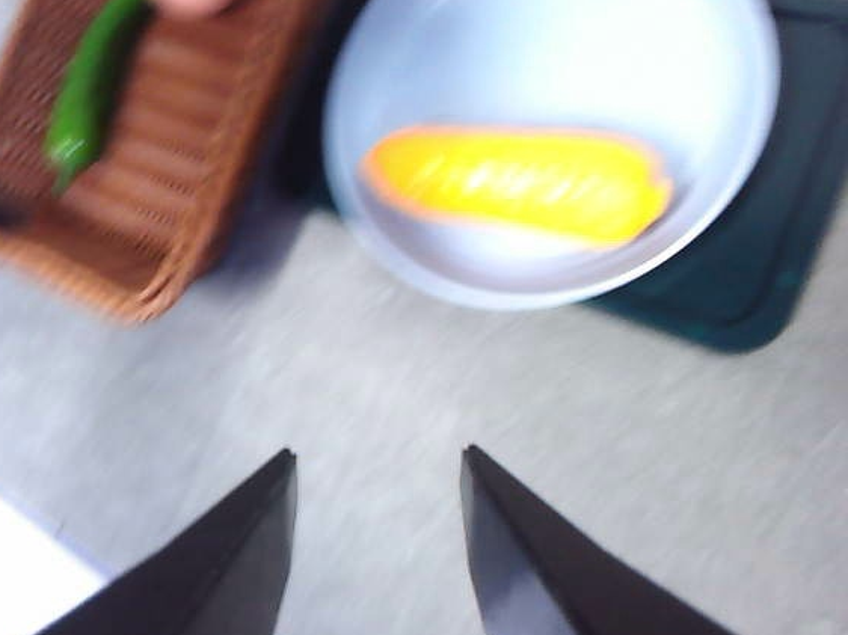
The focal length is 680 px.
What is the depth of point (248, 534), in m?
0.089
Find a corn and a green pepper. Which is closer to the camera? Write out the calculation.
Corn: pixel (595, 187), depth ≈ 28.1 cm
Green pepper: pixel (85, 104), depth ≈ 41.9 cm
Comparison: 28.1 < 41.9
Closer to the camera: corn
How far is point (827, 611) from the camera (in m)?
0.264
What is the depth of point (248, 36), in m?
0.413
